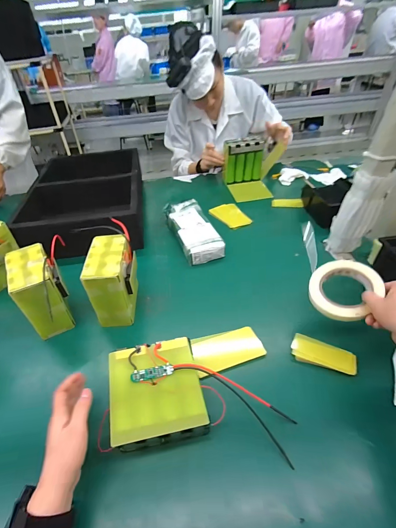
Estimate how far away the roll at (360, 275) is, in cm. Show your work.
Edge pixels: (308, 290), (385, 290)
Actual size: about 14.2 cm
Apparent size = 385 - 308 = 77 px
Focal length: about 260 px
Distance = focal length * actual size / apparent size = 260 * 14.2 / 77 = 47.9 cm
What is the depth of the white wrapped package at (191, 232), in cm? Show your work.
Edge pixels: (178, 203), (212, 261)
Actual size: about 20.1 cm
Apparent size = sqrt((212 - 178)^2 + (261 - 203)^2) = 67 px
Distance = focal length * actual size / apparent size = 260 * 20.1 / 67 = 78.0 cm
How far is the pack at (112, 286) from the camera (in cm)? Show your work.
Edge pixels: (106, 235), (111, 327)
Actual size: about 20.1 cm
Apparent size = sqrt((111 - 106)^2 + (327 - 235)^2) = 92 px
Distance = focal length * actual size / apparent size = 260 * 20.1 / 92 = 56.8 cm
